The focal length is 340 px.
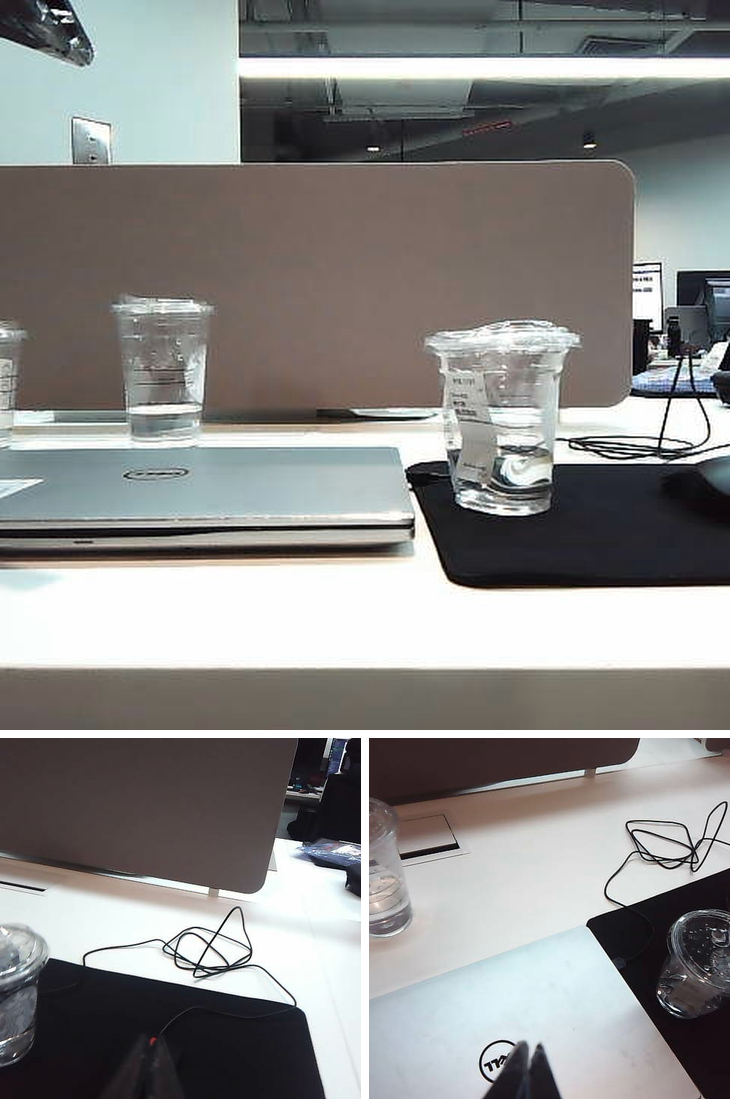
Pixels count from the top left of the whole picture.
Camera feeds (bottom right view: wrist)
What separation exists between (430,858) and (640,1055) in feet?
1.320

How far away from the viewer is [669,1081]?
0.334 metres

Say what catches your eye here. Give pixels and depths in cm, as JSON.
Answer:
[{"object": "laptop", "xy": [490, 1017], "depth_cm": 36.0}, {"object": "round Dell logo", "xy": [498, 1063], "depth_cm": 33.1}]

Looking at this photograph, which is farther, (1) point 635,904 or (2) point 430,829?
(2) point 430,829

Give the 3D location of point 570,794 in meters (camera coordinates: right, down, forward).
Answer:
(0.043, -0.247, 0.682)

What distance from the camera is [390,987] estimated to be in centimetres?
39.4

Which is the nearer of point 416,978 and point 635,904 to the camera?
point 416,978

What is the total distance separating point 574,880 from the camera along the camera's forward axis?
529mm

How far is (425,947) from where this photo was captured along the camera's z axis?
43.0cm

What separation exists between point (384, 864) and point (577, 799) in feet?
1.400

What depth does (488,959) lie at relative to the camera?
40.5 cm

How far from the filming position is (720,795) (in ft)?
2.416

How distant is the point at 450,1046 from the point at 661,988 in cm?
23.5

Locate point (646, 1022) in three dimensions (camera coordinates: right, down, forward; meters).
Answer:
(0.106, 0.115, 0.372)

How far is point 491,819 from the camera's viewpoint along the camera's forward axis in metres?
0.607

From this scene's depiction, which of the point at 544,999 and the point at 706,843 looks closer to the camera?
the point at 544,999

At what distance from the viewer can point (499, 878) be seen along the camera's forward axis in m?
0.517

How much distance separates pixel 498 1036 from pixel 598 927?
199 mm
